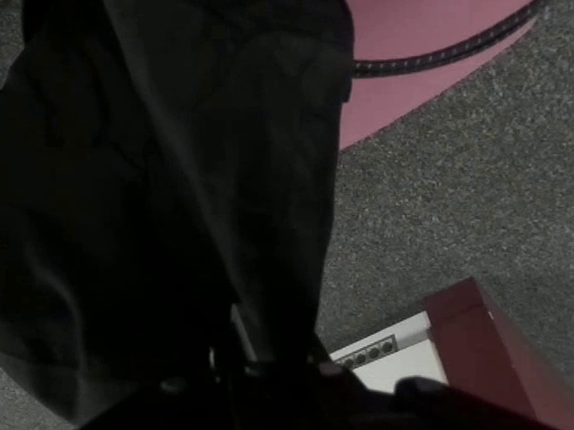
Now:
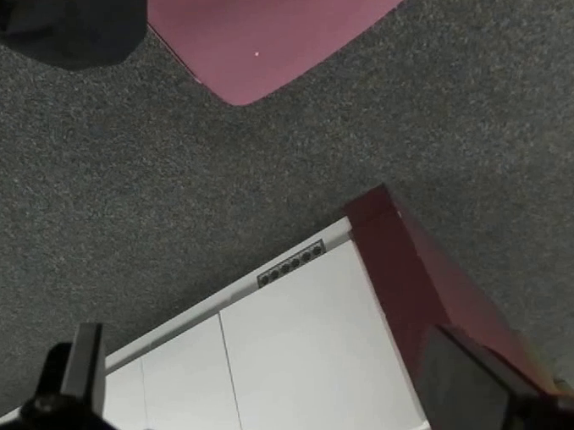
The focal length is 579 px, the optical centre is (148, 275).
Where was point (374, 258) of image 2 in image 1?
[455, 363]
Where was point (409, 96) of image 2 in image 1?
[507, 178]
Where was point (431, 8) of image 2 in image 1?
[538, 77]
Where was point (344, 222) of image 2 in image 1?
[421, 317]
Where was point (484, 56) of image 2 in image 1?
out of view
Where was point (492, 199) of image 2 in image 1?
out of view
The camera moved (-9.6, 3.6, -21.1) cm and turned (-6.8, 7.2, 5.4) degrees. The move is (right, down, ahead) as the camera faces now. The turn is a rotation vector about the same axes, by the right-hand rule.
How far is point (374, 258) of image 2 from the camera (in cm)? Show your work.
In image 1: (455, 363)
Lens distortion: small
Without the rotation = (455, 363) rotated by (6.8, -7.2, -5.4) degrees = (368, 267)
Parallax in y = 267 − 258 = 9 px, too small to triangulate
Estimated depth ≈ 197.4 cm
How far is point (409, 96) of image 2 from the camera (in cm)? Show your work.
In image 1: (507, 178)
Lens distortion: small
Without the rotation = (507, 178) rotated by (6.8, -7.2, -5.4) degrees = (409, 85)
Parallax in y = 85 − 96 = -11 px
Pixels from centre = 85 − 275 = -190 px
Depth = (focal length × move down − pixels from centre × move ahead) ÷ parallax = (579 × 3.6 − (-190) × (-21.1)) ÷ (-11) = (2084.4 − 4009) ÷ (-11) = -1924.6 ÷ (-11) = 175.0 cm
